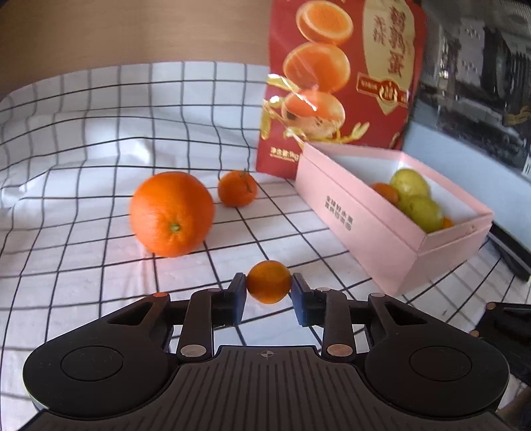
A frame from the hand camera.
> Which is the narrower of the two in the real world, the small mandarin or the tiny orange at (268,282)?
The tiny orange.
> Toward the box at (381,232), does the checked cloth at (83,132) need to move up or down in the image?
Down.
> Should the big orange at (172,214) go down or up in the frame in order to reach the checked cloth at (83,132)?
Up.
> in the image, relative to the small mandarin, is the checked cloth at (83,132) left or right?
Left.
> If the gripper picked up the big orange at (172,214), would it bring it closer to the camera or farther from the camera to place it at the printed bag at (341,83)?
Farther.
